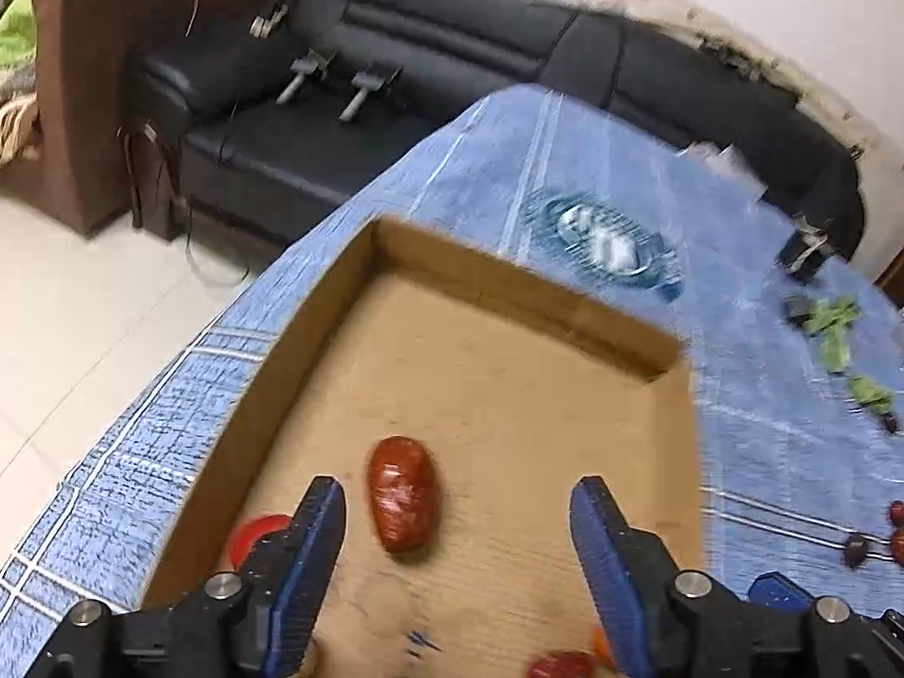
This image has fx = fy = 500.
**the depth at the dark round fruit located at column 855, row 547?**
25.3 cm.

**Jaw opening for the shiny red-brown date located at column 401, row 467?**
2.7 cm.

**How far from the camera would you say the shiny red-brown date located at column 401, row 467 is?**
18.7 cm.

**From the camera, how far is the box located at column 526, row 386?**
26.8 cm.

